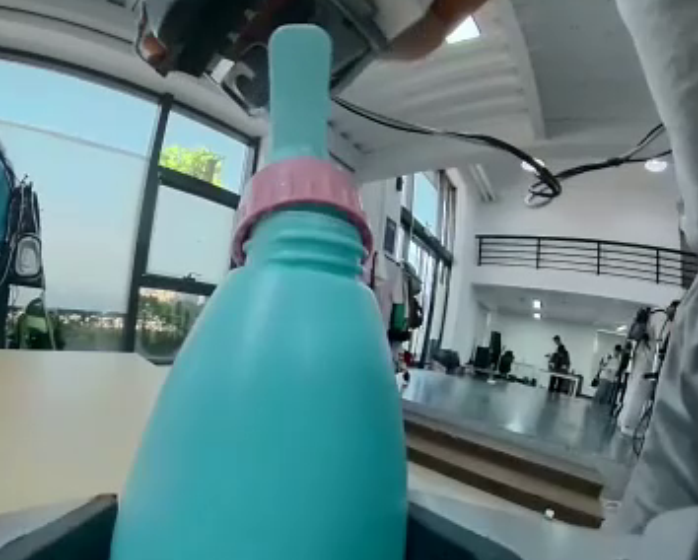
Measured from the camera, the point at 137,221 is 187 cm away.
The point at 168,105 has a depth from the camera of 204 cm.
The point at 377,210 has a depth from the camera of 416 cm.
The camera sees the point at 200,300 at a depth of 231 cm.
The z-distance from the camera to the point at 137,206 is 188 cm.
Along the camera's viewing axis, the point at 411,196 is 570 cm out.
In the real scene, the point at 200,300 and the point at 137,206 are separated by 93 cm, point to point.
